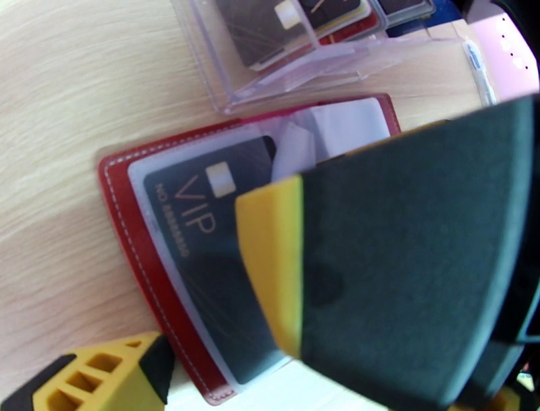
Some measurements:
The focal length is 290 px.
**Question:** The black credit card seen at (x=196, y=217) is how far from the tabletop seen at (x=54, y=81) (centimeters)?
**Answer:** 7.9 cm

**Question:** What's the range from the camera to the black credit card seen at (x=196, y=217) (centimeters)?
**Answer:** 9.3 cm

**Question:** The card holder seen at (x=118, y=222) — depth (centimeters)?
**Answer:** 8.2 cm

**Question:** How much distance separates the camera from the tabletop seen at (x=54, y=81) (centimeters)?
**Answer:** 7.1 cm

